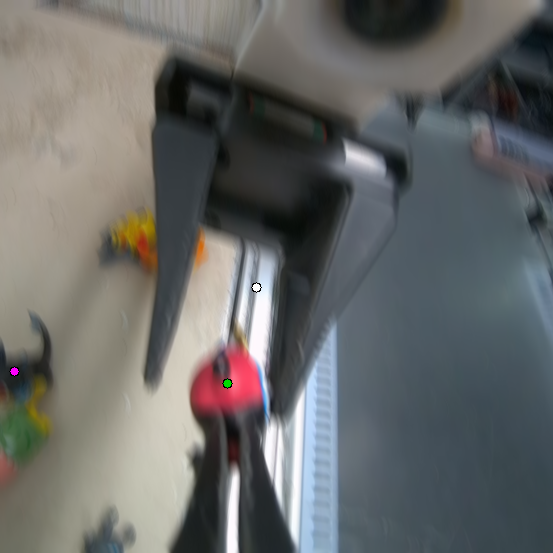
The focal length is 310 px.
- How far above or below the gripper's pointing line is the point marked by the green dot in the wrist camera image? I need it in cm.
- 1.6 cm up
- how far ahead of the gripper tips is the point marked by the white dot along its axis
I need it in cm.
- 28.4 cm
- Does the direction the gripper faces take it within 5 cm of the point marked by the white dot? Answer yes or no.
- no
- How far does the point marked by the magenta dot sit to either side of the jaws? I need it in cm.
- 17.8 cm to the left
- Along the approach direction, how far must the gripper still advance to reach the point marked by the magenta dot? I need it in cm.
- 13.0 cm
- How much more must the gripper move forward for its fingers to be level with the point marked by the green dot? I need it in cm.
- 0.8 cm
